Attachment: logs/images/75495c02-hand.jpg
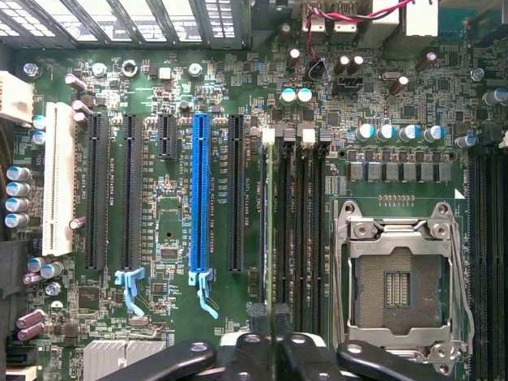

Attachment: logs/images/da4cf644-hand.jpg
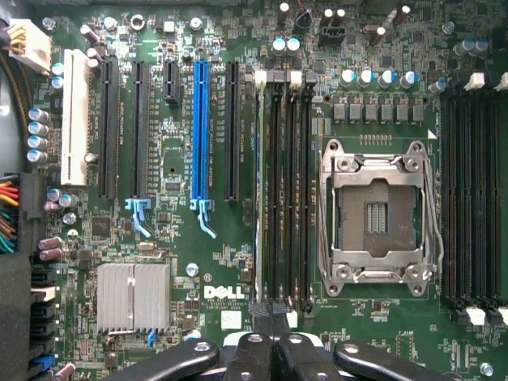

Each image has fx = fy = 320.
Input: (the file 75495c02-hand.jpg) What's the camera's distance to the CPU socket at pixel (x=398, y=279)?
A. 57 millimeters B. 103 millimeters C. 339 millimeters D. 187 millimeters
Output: D
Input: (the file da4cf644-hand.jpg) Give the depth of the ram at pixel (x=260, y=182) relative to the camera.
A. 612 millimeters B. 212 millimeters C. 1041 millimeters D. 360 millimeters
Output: B
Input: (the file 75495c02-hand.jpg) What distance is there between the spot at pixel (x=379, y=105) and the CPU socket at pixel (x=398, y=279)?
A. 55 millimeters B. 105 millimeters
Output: B
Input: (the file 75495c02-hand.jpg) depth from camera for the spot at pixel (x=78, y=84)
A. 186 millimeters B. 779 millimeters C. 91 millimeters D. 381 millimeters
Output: A
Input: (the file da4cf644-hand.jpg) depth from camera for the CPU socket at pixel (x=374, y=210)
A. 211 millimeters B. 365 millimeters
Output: A
